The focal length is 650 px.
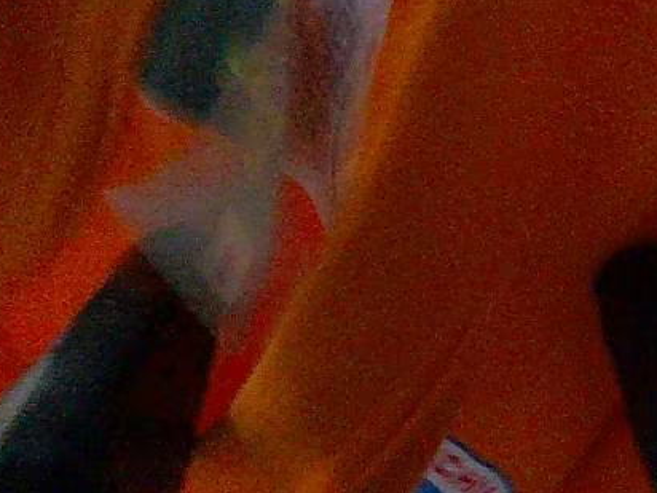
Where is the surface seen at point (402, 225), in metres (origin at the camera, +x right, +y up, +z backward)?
(0.009, 0.002, -0.075)

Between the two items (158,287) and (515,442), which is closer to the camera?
(158,287)

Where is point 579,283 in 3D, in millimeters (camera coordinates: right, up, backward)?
(35, -5, -89)

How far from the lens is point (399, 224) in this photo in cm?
7.5

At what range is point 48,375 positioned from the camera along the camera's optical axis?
65mm

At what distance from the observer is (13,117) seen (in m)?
0.085

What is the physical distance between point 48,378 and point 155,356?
10mm

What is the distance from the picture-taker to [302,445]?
0.280 feet

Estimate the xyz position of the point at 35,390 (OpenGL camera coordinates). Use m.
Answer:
(-0.028, -0.014, -0.064)

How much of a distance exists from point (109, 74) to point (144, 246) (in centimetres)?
2.1

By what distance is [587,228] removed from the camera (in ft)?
0.278

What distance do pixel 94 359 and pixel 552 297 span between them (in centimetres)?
5.9

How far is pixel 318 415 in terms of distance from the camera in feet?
0.272

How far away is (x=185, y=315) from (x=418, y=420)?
35 millimetres

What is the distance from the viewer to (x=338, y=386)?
0.081 metres

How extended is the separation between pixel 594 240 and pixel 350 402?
1.54 inches

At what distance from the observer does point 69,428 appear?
6.1cm

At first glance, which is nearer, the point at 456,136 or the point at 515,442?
the point at 456,136

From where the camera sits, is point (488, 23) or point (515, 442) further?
point (515, 442)

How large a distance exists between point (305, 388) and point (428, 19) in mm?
45

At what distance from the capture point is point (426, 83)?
70 millimetres
